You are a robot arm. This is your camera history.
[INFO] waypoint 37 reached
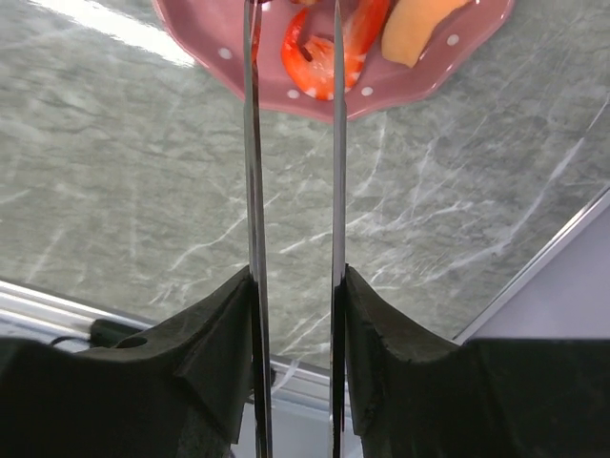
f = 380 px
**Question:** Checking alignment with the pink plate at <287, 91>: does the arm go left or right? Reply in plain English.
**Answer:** Left, no doubt.

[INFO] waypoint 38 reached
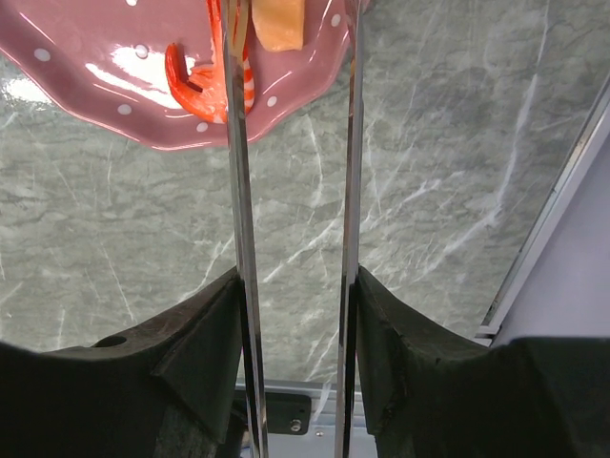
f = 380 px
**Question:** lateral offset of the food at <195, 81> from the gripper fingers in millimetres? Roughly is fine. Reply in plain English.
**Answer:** That's 57mm left.

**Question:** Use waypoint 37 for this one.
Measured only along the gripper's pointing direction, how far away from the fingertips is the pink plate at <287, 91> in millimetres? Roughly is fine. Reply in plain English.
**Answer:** 121mm or so.

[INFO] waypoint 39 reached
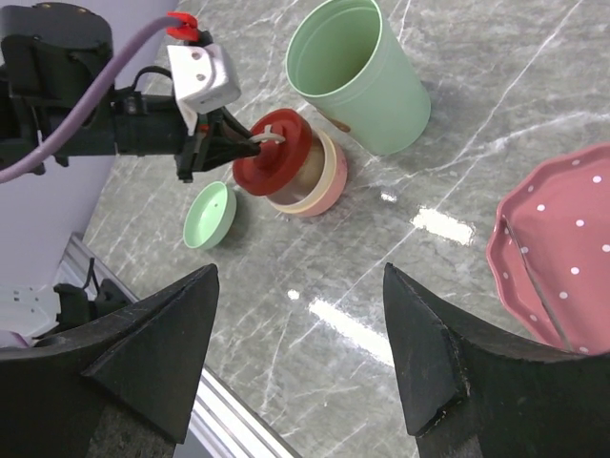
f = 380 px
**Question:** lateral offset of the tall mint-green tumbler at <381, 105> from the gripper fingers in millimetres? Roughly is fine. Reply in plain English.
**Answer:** From here, 73mm right.

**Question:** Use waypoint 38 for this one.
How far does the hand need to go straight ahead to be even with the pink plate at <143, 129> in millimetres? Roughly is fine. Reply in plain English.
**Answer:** Approximately 95mm.

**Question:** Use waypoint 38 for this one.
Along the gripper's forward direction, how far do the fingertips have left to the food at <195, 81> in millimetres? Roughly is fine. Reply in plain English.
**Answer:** 104mm forward.

